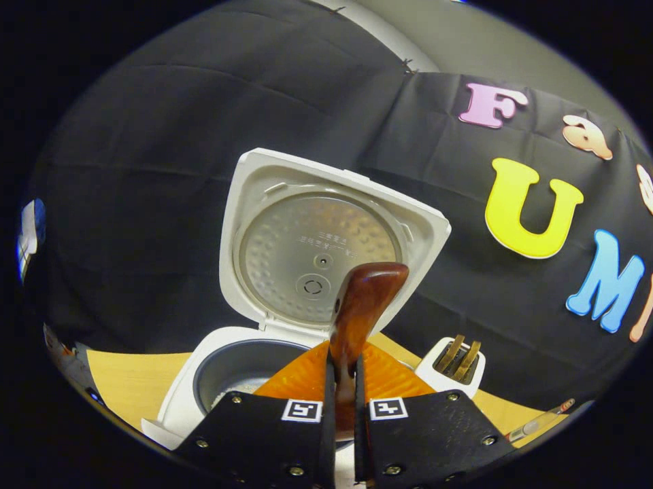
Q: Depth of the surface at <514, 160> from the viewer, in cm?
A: 48.3 centimetres.
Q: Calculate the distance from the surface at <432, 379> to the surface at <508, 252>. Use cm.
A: 53.0 centimetres.
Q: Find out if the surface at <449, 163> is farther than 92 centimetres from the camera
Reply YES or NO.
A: NO.
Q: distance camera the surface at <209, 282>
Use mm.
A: 837 millimetres.
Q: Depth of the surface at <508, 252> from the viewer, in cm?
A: 51.1 centimetres.
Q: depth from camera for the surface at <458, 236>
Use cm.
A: 63.4 centimetres.
